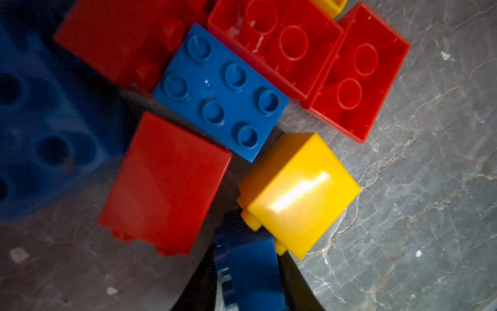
Would moving the small blue brick seen at x=255, y=280 a bit to the left, as the camera sees it, bring it sideways closer to the red brick seen at x=164, y=182? yes
If someone denied that the small blue brick seen at x=255, y=280 is nearer the camera than the big blue brick seen at x=40, y=128, would they be right or wrong? right
Suppose the big blue brick seen at x=40, y=128 stays put and the red brick seen at x=164, y=182 is blown toward it. Would the red brick seen at x=164, y=182 drift to the right in the photo? no
If motion from the small blue brick seen at x=255, y=280's position to the big blue brick seen at x=40, y=128's position continued one more equal step, would it end up to the right or left of the big blue brick seen at x=40, y=128? left
If the big blue brick seen at x=40, y=128 and the small blue brick seen at x=255, y=280 swapped places, would the big blue brick seen at x=40, y=128 look bigger to the camera afterward? no
